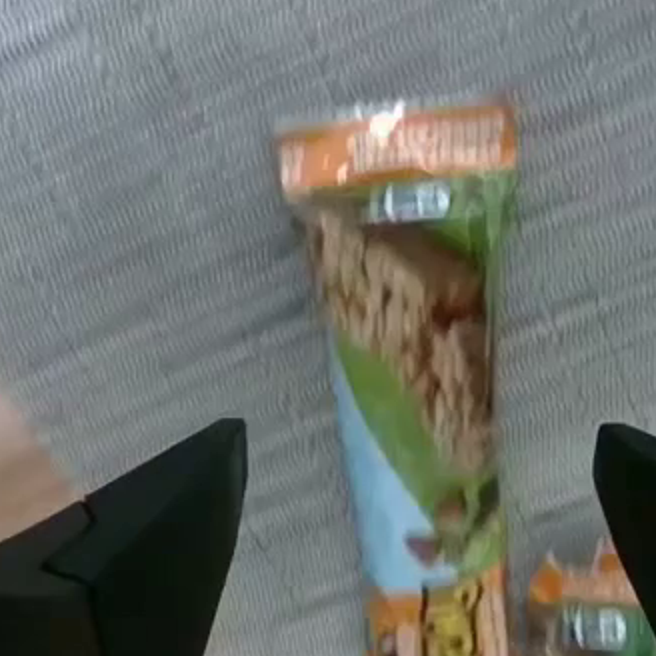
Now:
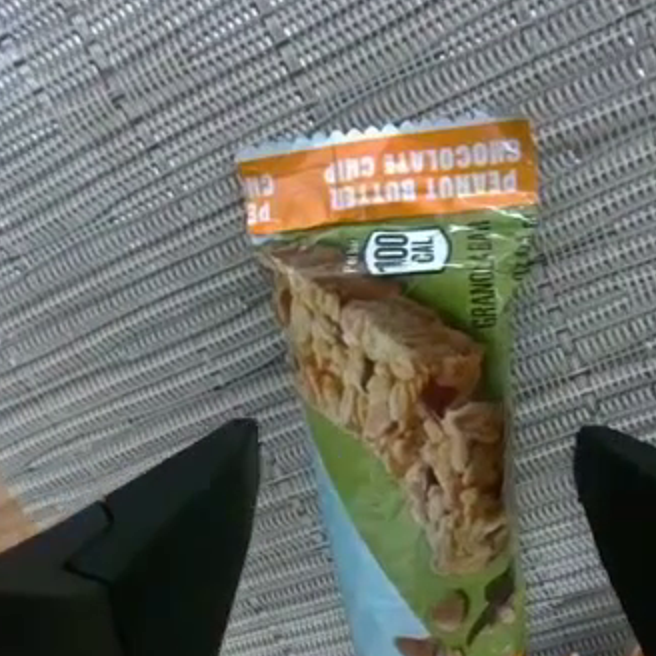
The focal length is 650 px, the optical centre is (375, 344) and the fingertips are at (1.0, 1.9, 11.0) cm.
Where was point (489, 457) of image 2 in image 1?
[484, 372]
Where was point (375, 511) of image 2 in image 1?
[388, 419]
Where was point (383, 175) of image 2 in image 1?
[395, 144]
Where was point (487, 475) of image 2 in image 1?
[481, 386]
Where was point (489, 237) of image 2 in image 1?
[481, 193]
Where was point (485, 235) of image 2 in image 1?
[478, 191]
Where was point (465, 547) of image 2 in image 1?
[463, 449]
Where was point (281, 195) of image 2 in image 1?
[310, 160]
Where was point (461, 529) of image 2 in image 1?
[461, 432]
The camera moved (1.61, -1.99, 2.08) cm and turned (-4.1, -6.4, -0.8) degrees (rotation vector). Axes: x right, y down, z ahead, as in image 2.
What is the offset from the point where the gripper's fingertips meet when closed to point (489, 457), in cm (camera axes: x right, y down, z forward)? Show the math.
In image 1: (484, 372)
Lens distortion: small
Corrected for the turn = (484, 372) rotated by (4.1, 6.4, 0.8) degrees = (560, 328)
Disparity in y = 328 - 457 = -129 px
Pixels from centre = 328 - 344 = -16 px
Depth = (focal length × move down - pixels from centre × move ahead) / disparity = (650 × (-1.99) - (-16) × 2.08) / (-129) = (-1293.5 - (-33.28)) / (-129) = -1260.22 / (-129) = 9.8 cm
Right of the camera = (x - centre x) × depth / focal length = (489 - 375) × 9.8 / 650 = 1.7 cm
Down from the camera = (y - centre y) × depth / focal length = (457 - 344) × 9.8 / 650 = 1.7 cm
Offset = (right, down, depth) - fingertips = (1.7, 1.7, 9.8) - (1.0, 1.9, 11.0) = (0.7, -0.2, -1.2) cm
Would closing now pinch that exact spot? yes
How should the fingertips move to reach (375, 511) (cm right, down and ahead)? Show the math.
In image 1: (388, 419)
Lens distortion: small
Corrected for the turn = (388, 419) rotated by (4.1, 6.4, 0.8) degrees = (460, 373)
Disparity in y = 373 - 511 = -138 px
Pixels from centre = 373 - 344 = 29 px
Depth = (focal length × move down - pixels from centre × move ahead) / disparity = (650 × (-1.99) - 29 × 2.08) / (-138) = (-1293.5 - 60.32) / (-138) = -1353.82 / (-138) = 9.8 cm
Right of the camera = (x - centre x) × depth / focal length = (375 - 375) × 9.8 / 650 = 0.0 cm
Down from the camera = (y - centre y) × depth / focal length = (511 - 344) × 9.8 / 650 = 2.5 cm
Offset = (right, down, depth) - fingertips = (0.0, 2.5, 9.8) - (1.0, 1.9, 11.0) = (-1.0, 0.6, -1.2) cm
Would closing now pinch that exact spot? yes
